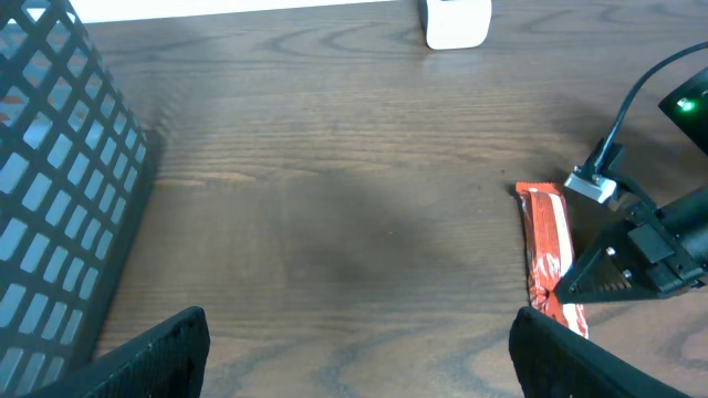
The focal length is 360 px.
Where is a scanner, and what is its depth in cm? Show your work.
Pixel: (458, 22)
Edges: (422, 25), (489, 25)
Span in pixels = 489 - 422 = 67 px
True span ≈ 9.4 cm
Depth = focal length × true span / span in pixels = 360 × 9.4 / 67 = 50.5 cm
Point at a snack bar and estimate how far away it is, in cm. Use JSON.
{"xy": [549, 239], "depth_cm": 35.6}
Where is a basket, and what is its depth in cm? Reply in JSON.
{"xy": [55, 176], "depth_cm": 26.1}
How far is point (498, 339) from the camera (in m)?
0.33
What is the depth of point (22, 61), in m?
0.23
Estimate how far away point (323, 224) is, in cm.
38.8
